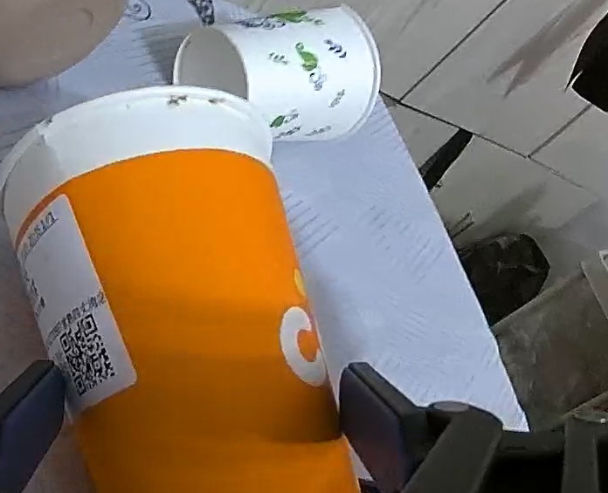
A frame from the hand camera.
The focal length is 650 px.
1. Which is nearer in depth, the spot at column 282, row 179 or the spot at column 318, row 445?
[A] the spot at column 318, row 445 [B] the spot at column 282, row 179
[A] the spot at column 318, row 445
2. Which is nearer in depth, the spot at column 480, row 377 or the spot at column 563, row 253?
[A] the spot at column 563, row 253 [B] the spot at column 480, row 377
[B] the spot at column 480, row 377
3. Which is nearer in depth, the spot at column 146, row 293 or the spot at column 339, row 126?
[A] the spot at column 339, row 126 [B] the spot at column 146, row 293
[B] the spot at column 146, row 293
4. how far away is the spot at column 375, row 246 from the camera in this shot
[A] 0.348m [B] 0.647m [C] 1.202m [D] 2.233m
[A] 0.348m
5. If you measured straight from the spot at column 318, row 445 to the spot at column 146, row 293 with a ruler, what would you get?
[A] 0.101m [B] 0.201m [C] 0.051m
[C] 0.051m
